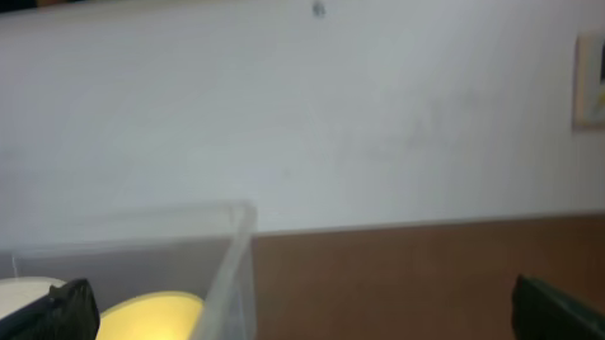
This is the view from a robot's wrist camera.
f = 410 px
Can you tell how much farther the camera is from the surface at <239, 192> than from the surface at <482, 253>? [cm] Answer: 10.8
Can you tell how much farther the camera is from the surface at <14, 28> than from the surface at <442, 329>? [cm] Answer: 19.1
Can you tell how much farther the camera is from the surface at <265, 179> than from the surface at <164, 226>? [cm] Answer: 20.6
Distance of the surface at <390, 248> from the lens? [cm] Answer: 58.7
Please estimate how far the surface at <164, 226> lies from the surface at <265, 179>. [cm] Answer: 22.9
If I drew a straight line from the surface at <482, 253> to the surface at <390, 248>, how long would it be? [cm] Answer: 11.8
